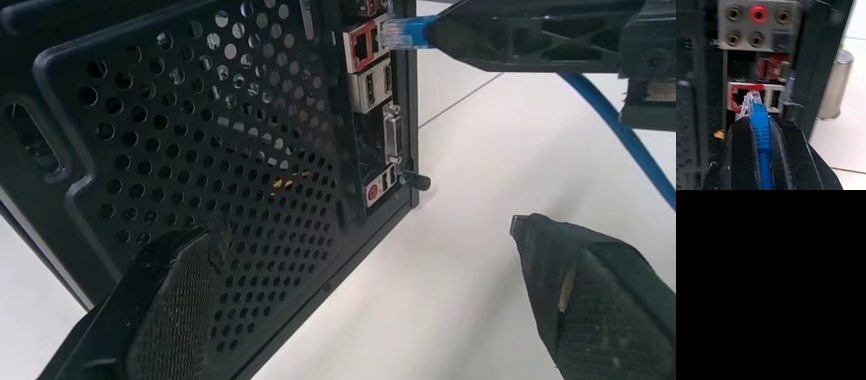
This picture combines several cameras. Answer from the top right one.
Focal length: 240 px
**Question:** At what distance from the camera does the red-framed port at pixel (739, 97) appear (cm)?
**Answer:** approx. 14.8 centimetres

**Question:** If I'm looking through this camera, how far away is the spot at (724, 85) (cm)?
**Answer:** approx. 14.3 centimetres

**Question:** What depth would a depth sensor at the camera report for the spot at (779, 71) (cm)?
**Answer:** approx. 14.4 centimetres

